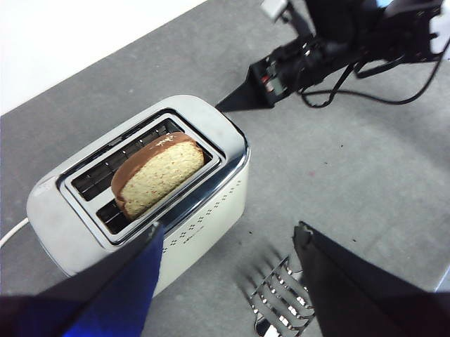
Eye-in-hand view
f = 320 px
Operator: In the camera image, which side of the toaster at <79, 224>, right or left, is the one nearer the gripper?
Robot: Right
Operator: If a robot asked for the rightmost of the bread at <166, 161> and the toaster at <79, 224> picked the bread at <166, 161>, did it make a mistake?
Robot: No
